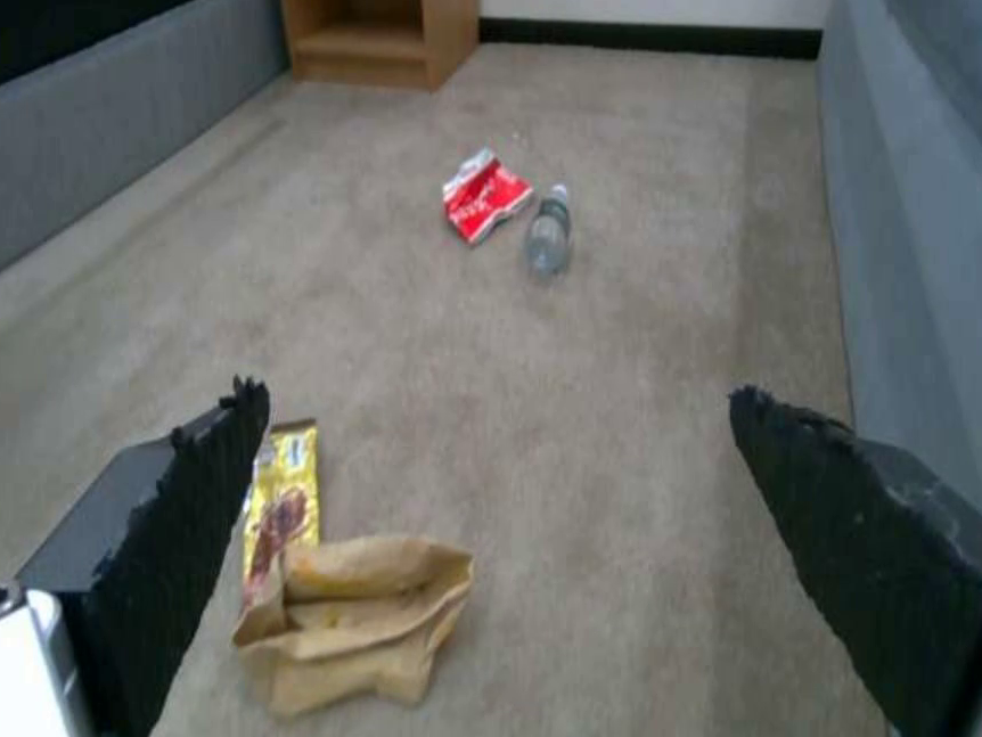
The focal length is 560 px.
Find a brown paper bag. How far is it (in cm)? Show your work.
Location: (356, 615)
Opposite edges: (234, 635), (458, 614)
Size in pixels = √((458 - 234)² + (635 - 614)²) = 225 px
True size ≈ 16.8 cm
Distance from the camera = focal length × true size / size in pixels = 560 × 16.8 / 225 = 41.8 cm
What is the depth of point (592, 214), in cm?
90.7
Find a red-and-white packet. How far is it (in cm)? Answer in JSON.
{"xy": [484, 194], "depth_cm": 91.4}
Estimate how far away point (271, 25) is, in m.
1.415
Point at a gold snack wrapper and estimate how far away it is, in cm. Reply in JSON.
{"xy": [284, 499], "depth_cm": 55.3}
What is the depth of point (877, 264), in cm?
51.4
